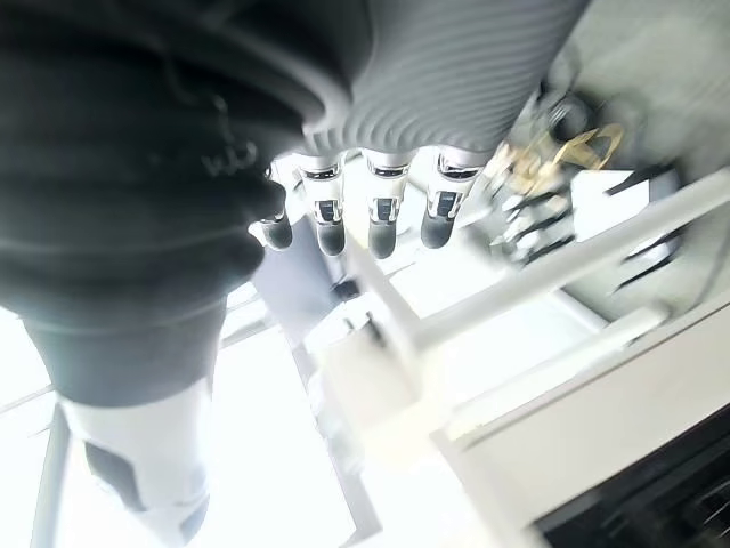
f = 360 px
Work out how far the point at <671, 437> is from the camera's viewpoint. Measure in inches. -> 16.0 inches
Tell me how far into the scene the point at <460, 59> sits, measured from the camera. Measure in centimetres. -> 6.4 centimetres
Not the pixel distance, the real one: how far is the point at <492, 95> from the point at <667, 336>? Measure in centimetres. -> 58.6 centimetres
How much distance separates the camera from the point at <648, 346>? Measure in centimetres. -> 48.3 centimetres
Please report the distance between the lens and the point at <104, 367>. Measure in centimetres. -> 6.1 centimetres
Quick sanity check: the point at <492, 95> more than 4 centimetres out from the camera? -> yes
